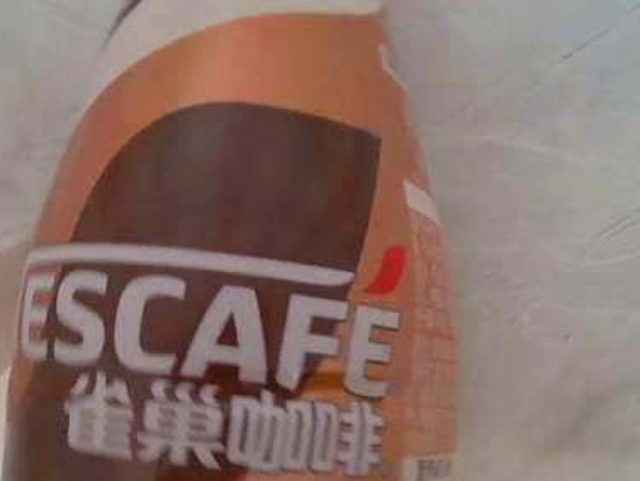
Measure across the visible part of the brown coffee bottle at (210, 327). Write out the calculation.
Real size ~ 5.1 cm
Opposite edges: (19, 317), (453, 340)
Apparent size = sqrt((453 - 19)**2 + (340 - 317)**2) = 435 px
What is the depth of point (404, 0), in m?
0.110
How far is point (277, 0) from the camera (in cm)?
7.4
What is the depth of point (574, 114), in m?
0.107
